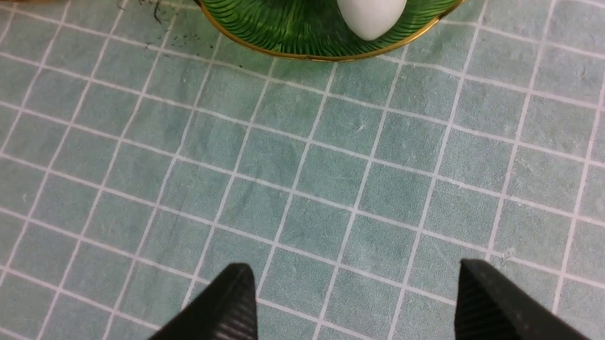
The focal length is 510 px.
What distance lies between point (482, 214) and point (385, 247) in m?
0.071

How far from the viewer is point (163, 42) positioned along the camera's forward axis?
0.434 metres

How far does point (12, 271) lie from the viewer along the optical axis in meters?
0.410

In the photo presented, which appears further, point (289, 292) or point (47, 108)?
point (47, 108)

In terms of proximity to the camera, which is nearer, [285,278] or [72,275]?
[285,278]

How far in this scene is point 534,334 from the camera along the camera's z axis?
0.080 metres

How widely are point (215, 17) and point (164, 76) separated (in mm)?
69

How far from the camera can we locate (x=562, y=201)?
1.130 feet

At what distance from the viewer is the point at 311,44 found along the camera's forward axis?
40.0 centimetres

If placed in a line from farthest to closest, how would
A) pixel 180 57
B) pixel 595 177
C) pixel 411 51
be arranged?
pixel 180 57, pixel 411 51, pixel 595 177

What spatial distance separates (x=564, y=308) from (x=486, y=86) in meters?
0.163

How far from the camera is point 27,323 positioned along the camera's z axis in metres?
0.398

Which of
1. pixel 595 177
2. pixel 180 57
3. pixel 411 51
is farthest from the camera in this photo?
pixel 180 57

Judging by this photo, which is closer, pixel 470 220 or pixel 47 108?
pixel 470 220

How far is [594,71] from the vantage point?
0.362 meters

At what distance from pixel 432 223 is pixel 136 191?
22.6 cm

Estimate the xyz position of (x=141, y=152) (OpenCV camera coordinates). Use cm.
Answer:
(-12.6, -1.4, 41.3)

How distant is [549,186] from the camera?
0.349m

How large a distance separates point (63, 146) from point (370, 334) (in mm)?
283

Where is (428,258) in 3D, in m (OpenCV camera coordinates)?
(0.088, 0.062, 0.353)

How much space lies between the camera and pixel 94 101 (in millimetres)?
433

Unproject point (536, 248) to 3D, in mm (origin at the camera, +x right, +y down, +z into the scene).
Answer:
(159, 54, 341)

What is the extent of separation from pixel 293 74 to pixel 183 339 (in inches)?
13.28
